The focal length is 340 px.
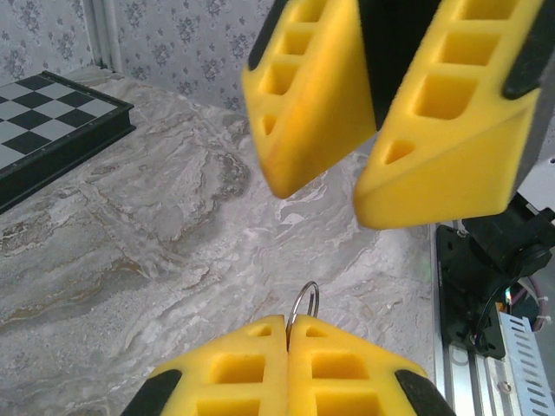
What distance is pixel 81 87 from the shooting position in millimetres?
555

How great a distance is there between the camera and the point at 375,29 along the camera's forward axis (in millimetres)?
110

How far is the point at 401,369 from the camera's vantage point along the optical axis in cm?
6.3

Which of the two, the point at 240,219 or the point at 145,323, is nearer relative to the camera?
the point at 145,323

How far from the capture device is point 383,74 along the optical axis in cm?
12.3

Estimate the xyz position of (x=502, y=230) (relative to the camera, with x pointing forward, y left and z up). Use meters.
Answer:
(0.354, -0.232, -0.023)

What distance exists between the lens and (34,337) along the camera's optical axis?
0.308 metres

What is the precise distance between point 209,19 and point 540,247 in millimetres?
654

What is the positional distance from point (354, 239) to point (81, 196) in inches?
14.54

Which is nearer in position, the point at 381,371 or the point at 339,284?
the point at 381,371

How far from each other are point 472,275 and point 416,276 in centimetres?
6.6

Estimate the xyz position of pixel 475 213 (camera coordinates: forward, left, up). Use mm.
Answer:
(80, -46, -1)

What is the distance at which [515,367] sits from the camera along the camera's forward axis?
0.379 metres

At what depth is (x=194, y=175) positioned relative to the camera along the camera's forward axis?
1.680ft

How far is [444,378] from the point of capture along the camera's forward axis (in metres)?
0.355

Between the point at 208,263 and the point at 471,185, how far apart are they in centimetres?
36.1

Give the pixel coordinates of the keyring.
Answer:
(295,307)
